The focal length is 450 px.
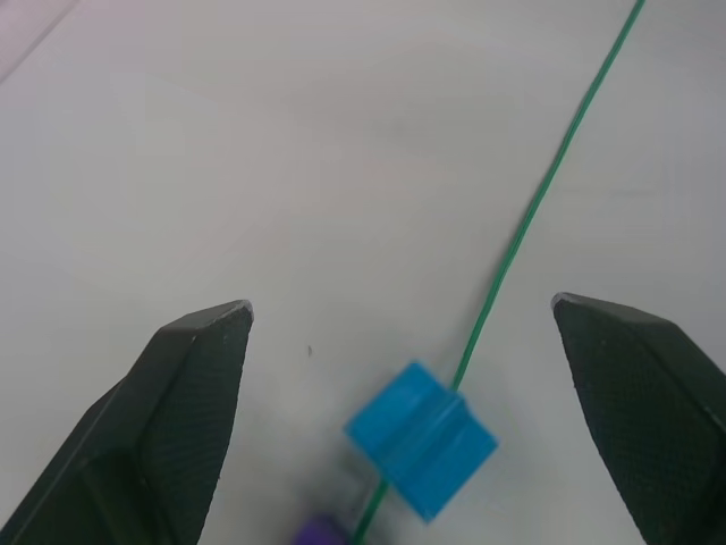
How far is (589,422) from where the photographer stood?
0.089 m

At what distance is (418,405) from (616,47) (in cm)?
20.7

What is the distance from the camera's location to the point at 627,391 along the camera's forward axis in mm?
74

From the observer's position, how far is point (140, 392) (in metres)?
0.063

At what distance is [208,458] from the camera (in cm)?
7.5

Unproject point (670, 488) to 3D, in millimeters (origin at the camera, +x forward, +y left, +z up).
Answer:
(65, -45, -32)

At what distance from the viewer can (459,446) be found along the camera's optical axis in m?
0.116

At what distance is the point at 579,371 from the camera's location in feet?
0.301

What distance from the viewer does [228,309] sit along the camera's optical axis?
0.094 metres

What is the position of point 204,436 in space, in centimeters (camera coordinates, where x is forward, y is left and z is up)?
(7.4, 2.6, -2.7)

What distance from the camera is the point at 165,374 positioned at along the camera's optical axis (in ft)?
0.215

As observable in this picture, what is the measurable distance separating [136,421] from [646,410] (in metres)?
0.076

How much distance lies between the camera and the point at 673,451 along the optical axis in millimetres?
65

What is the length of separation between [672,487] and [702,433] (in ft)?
0.036

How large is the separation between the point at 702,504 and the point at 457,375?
0.087 metres

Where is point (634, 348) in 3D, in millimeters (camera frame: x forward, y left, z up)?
(72, -44, -12)
